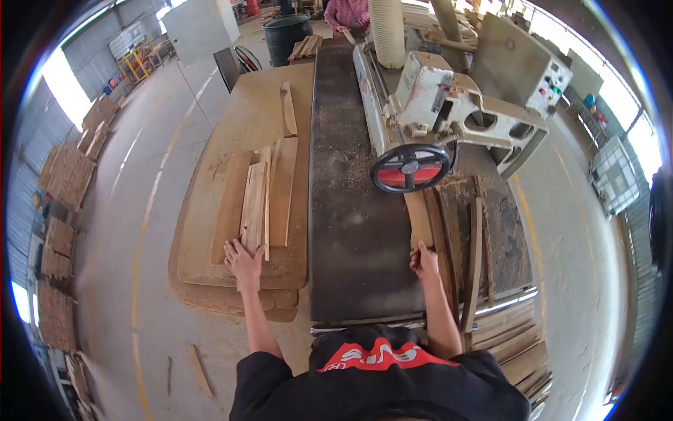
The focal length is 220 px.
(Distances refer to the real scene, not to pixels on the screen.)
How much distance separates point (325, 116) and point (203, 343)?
1.699 m

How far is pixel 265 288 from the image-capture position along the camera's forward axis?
64.4 centimetres

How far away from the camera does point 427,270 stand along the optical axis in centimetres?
54.5

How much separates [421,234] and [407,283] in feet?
0.524

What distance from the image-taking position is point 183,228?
28.69 inches

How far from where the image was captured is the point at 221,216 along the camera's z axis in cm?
69.2

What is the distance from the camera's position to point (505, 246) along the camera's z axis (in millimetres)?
632

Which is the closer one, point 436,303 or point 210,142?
point 436,303

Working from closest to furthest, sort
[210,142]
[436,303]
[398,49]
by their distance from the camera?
[436,303]
[398,49]
[210,142]

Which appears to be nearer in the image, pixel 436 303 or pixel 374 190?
pixel 436 303

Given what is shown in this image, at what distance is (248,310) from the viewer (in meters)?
0.476

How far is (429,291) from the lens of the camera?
0.505 m

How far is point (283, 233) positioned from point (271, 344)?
0.367 metres

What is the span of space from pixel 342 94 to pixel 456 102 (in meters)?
0.615

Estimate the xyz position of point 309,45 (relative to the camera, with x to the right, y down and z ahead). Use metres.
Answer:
(-0.224, -1.444, 1.339)

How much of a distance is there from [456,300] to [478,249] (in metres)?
0.184

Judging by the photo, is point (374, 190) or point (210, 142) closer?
point (374, 190)

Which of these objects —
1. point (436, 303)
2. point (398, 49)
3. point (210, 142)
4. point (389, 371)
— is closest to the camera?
point (389, 371)

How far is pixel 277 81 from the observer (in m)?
1.081

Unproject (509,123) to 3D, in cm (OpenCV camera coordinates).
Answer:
(66.0, -37.0, 56.0)

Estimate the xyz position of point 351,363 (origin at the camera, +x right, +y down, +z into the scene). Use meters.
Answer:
(0.022, 0.208, 0.265)

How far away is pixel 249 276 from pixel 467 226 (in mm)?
739

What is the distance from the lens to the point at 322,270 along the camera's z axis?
2.122 feet
